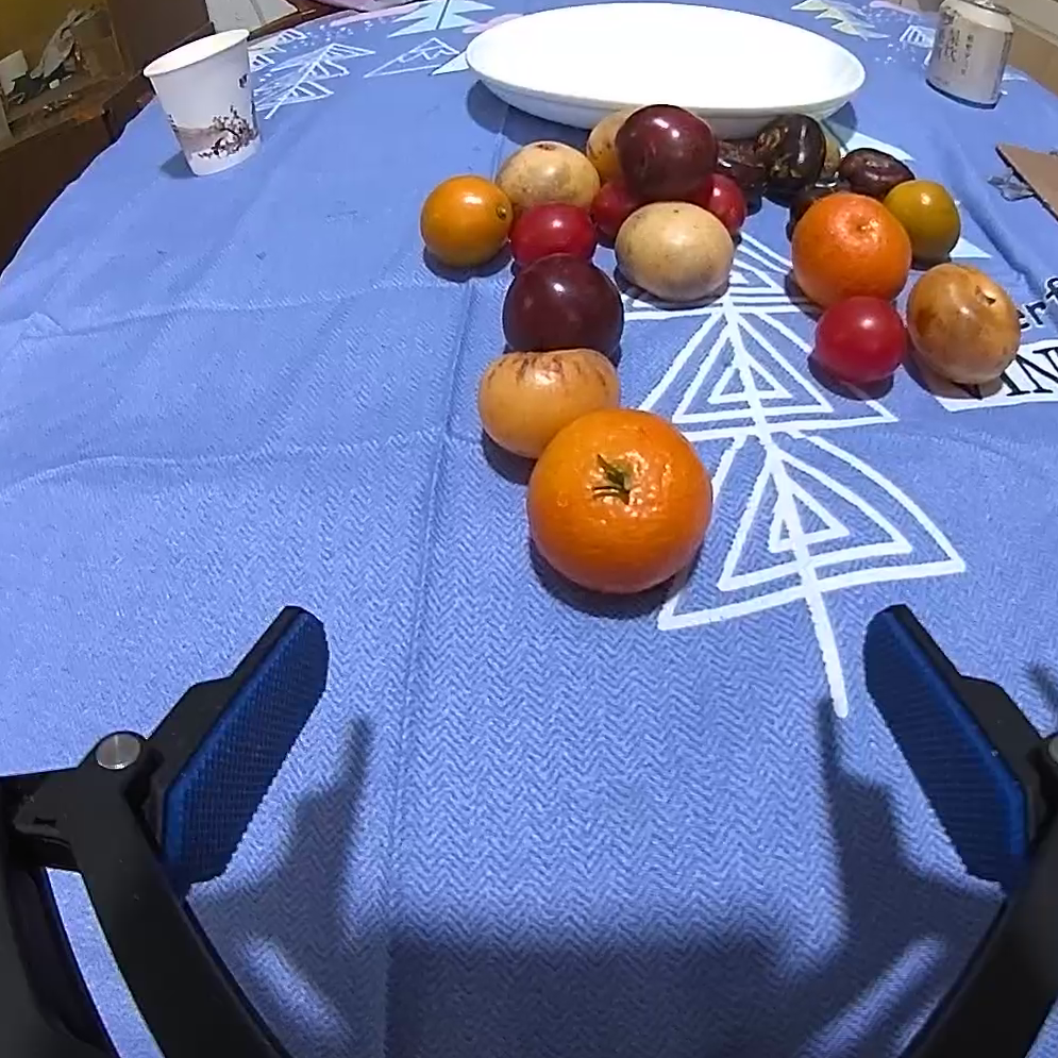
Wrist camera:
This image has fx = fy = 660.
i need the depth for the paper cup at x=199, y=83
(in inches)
Roughly 12.0 in.
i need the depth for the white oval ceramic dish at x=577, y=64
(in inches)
Roughly 16.4 in.
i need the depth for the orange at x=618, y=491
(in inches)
Roughly 5.7 in.
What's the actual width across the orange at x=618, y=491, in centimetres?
Roughly 4.3 cm.
